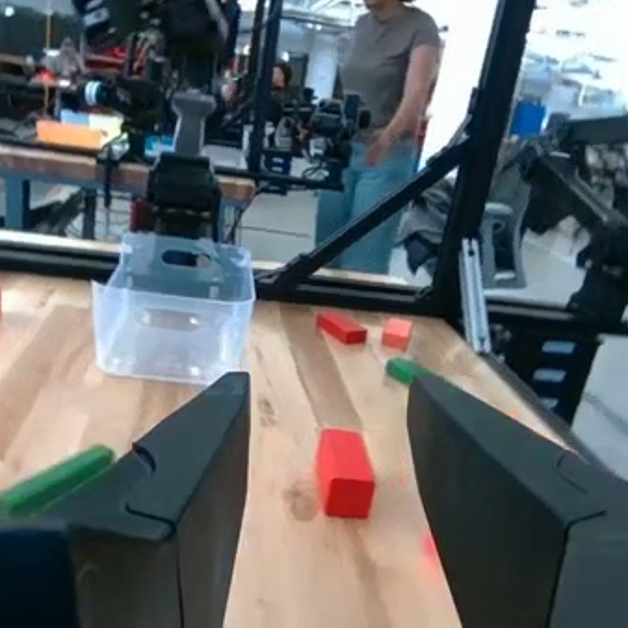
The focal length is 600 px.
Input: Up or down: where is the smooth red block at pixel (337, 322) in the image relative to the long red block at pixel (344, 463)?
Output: up
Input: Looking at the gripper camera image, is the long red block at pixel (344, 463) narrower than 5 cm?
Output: Yep
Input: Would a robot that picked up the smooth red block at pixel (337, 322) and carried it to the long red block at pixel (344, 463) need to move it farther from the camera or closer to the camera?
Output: closer
